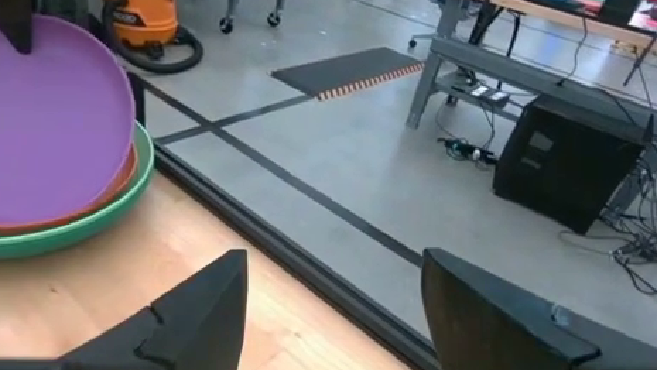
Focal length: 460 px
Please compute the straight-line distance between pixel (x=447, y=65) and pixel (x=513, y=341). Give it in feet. 10.1 ft
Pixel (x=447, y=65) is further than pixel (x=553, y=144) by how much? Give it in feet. 2.6 ft
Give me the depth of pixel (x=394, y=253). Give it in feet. 6.0 ft
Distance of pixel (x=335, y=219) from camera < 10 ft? Yep
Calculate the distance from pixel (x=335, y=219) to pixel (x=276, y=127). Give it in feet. 2.5 ft
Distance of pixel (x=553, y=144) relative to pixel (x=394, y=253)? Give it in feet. 3.1 ft
